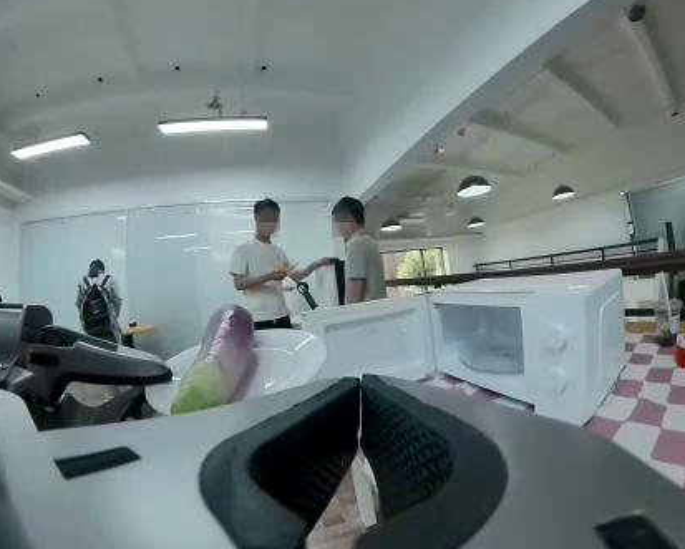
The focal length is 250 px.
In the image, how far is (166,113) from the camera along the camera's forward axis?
2767 mm

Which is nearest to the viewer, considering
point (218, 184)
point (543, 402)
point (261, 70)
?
point (543, 402)

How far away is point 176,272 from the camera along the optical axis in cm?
346.2

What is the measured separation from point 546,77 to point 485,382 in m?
4.310

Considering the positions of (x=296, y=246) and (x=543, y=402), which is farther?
(x=296, y=246)

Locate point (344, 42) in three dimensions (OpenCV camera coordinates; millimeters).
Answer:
(-31, -2645, 2200)

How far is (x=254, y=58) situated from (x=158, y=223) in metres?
2.702

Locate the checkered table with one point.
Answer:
[665, 405]

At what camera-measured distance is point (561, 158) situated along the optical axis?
3.698 meters

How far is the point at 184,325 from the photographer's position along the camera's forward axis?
349.4 centimetres

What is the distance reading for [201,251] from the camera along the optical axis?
11.649 feet

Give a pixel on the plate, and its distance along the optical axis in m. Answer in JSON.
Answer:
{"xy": [271, 369], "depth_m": 0.234}

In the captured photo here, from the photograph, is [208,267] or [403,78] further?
[208,267]

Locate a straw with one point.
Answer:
[664, 291]

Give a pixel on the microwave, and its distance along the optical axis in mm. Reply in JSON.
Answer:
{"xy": [541, 339], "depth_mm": 357}

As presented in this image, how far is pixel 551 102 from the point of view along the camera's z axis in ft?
8.970

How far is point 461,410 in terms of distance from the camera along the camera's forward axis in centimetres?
7.5

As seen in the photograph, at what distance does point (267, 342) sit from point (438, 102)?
2.062 meters

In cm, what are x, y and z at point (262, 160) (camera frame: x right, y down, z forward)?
(-127.9, -177.9, 365.2)

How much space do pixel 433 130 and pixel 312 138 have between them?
2613mm

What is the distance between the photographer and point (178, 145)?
328.7cm
